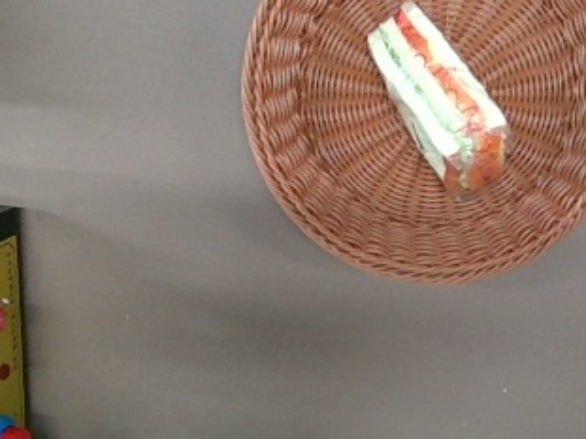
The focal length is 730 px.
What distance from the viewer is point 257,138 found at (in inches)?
22.36

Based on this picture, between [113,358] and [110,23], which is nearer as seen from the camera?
[110,23]

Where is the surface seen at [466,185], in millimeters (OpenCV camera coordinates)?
(133, -26, 550)

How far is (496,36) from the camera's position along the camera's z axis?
0.56 m

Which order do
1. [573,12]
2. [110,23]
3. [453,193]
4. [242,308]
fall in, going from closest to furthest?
1. [573,12]
2. [453,193]
3. [110,23]
4. [242,308]

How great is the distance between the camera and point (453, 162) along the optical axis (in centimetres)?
47.5

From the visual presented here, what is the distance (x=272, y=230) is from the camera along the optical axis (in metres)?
0.64

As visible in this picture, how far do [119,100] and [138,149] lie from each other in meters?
0.04

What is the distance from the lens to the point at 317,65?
1.949 ft

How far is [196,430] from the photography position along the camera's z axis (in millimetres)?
703

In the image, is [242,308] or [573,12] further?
[242,308]

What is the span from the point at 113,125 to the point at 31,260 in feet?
0.49

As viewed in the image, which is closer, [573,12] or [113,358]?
[573,12]

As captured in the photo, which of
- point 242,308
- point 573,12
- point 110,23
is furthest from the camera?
point 242,308

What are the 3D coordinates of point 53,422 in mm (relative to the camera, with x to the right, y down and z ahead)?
(-227, 196, 727)

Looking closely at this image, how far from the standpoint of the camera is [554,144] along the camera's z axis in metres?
0.57

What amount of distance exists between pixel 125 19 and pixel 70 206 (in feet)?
0.56

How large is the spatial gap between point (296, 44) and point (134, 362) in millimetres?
329

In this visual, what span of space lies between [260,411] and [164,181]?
0.754 ft

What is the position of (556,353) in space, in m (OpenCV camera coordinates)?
(0.235, 0.119, 0.625)

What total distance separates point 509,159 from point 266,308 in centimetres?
25.1

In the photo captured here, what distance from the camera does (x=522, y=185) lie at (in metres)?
0.58

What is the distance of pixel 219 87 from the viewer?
2.039ft
